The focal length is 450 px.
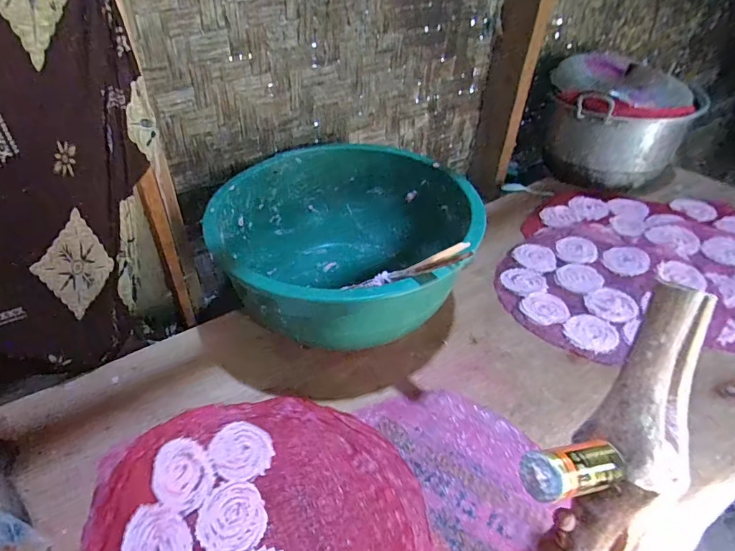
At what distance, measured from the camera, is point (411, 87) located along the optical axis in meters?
1.026

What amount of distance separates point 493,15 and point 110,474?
3.631 feet

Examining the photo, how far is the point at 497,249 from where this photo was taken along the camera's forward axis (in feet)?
3.306

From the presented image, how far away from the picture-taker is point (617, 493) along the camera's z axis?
0.372 metres

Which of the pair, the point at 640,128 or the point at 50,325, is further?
the point at 640,128

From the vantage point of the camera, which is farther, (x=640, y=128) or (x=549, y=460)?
(x=640, y=128)

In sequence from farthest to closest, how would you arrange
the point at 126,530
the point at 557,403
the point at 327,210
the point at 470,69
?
the point at 470,69 → the point at 327,210 → the point at 557,403 → the point at 126,530

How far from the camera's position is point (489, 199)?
4.213 ft

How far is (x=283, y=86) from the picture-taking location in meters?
0.840

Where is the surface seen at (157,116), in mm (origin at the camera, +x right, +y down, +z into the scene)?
(-352, -266, 727)

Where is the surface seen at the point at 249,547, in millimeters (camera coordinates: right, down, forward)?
(-131, 301, 490)

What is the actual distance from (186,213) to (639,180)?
97.8 centimetres

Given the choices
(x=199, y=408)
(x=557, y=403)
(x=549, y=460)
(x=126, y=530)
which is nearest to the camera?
(x=549, y=460)

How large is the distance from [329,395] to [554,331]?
395 mm

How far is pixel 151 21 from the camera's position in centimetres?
65.0

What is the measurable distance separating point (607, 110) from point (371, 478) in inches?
34.68

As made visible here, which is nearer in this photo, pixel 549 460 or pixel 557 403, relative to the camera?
pixel 549 460

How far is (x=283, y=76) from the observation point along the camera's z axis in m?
0.830

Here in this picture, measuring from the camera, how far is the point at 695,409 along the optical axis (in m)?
0.659

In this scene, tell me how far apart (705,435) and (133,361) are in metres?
0.816

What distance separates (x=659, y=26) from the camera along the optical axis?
1.353 metres

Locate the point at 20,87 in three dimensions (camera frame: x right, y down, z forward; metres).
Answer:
(-0.405, -0.220, 0.490)

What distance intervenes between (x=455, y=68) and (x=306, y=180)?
45.0cm
